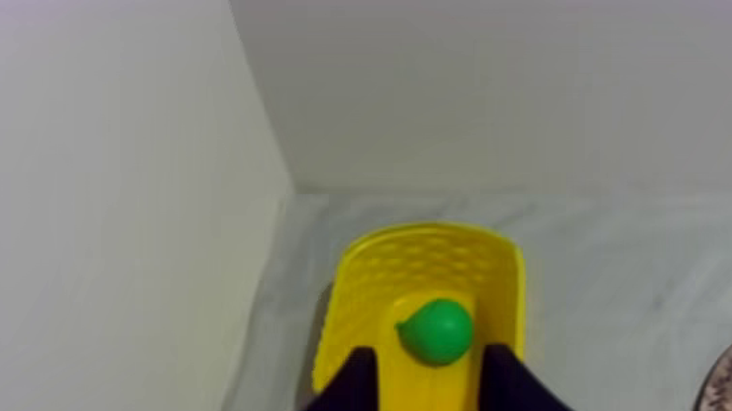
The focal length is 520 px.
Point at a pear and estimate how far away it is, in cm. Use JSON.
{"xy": [436, 330], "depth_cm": 55.8}
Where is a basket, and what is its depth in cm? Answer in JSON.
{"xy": [421, 249], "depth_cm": 59.7}
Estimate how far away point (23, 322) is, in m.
0.294
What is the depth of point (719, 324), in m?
0.563
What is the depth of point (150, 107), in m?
0.436
